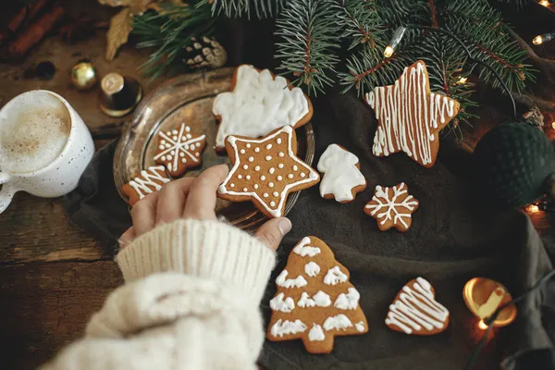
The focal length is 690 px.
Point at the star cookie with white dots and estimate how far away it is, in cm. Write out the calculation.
Location: (265, 171)
Opposite edges: (219, 186), (306, 164)
Span in pixels = sqrt((306 - 219)^2 + (186 - 164)^2) = 90 px
Actual span: about 8.3 cm
Depth = focal length * actual span / span in pixels = 690 * 8.3 / 90 = 63.6 cm
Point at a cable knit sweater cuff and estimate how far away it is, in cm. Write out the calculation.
Location: (200, 254)
Opposite edges: (124, 249), (274, 262)
Span in pixels = sqrt((274 - 124)^2 + (262 - 249)^2) = 151 px
Actual span: about 11.7 cm
Depth = focal length * actual span / span in pixels = 690 * 11.7 / 151 = 53.5 cm
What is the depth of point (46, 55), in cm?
76.3
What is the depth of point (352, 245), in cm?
62.4
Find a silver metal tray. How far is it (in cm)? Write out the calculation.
Location: (201, 120)
Opposite edges: (134, 113), (297, 192)
Span in pixels = sqrt((297 - 134)^2 + (192 - 113)^2) = 181 px
Actual span: about 18.1 cm
Depth = focal length * actual span / span in pixels = 690 * 18.1 / 181 = 69.0 cm
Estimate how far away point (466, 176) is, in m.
0.632
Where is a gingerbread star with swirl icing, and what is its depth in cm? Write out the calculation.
Location: (411, 116)
Opposite edges: (409, 156), (414, 63)
Span in pixels = sqrt((414 - 409)^2 + (156 - 63)^2) = 93 px
Actual span: about 8.6 cm
Depth = focal length * actual span / span in pixels = 690 * 8.6 / 93 = 63.8 cm
